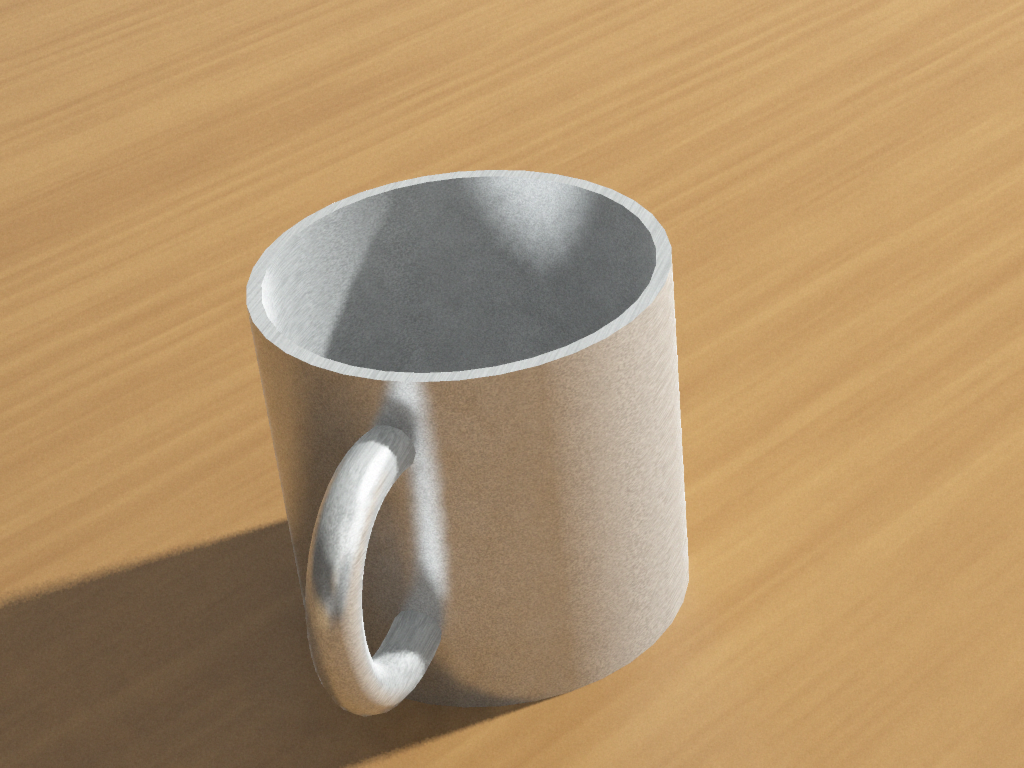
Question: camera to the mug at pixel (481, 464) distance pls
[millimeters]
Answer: 358

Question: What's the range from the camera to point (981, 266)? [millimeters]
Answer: 517

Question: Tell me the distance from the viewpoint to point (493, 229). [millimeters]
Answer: 422

